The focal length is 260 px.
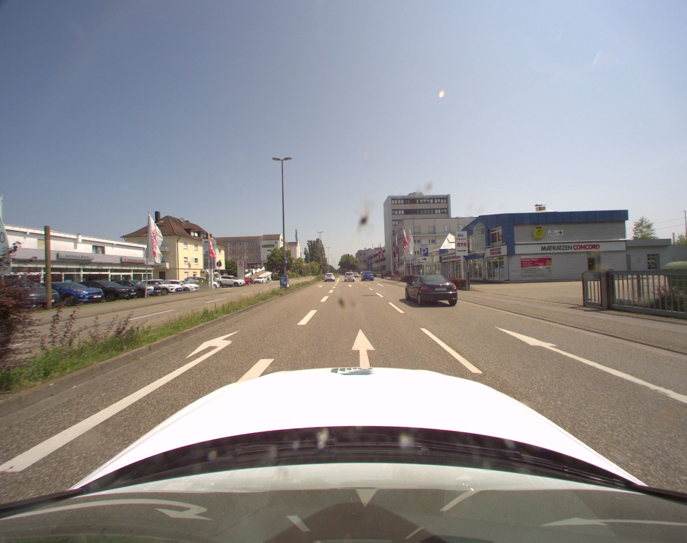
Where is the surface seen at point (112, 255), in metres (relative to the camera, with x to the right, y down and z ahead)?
(-30.62, -1.85, 33.37)

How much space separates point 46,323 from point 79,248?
36.9 metres

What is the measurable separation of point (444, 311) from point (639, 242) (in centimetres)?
5487

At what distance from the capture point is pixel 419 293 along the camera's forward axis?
1127cm

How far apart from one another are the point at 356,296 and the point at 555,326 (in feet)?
34.8

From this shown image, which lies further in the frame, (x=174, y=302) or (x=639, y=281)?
(x=174, y=302)

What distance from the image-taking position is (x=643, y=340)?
521cm

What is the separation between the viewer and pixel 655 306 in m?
7.46

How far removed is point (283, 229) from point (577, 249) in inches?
1083

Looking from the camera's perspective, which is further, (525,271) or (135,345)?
(525,271)

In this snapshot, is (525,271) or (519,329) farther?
(525,271)

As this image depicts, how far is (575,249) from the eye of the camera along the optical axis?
2473cm

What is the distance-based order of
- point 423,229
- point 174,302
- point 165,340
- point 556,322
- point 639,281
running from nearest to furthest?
point 165,340
point 556,322
point 639,281
point 174,302
point 423,229

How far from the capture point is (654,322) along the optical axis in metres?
6.43

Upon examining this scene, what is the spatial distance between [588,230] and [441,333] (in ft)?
93.7

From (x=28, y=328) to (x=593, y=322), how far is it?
1124 cm

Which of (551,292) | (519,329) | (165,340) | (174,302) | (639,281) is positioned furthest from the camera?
(174,302)

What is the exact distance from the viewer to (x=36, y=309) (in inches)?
134

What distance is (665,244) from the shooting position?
42.3 metres

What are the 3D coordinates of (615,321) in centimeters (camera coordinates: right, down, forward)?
(700, 134, 674)

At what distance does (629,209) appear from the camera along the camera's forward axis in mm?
24729

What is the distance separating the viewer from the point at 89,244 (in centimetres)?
3052

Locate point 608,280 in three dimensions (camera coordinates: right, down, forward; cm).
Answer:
(848, 34, 838)
